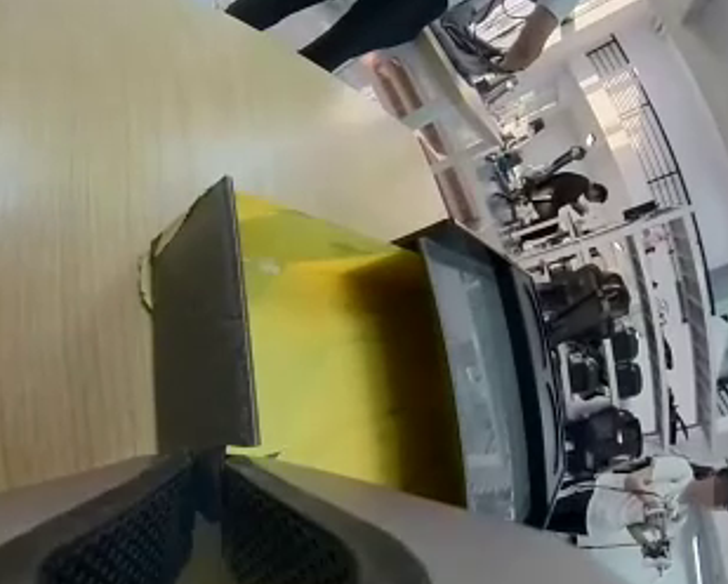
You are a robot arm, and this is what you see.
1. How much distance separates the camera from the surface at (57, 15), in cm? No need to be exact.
21 cm.
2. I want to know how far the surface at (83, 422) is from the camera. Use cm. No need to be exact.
19 cm.
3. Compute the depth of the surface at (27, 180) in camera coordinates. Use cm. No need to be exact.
18 cm.
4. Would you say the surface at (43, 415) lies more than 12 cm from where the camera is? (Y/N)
Y.
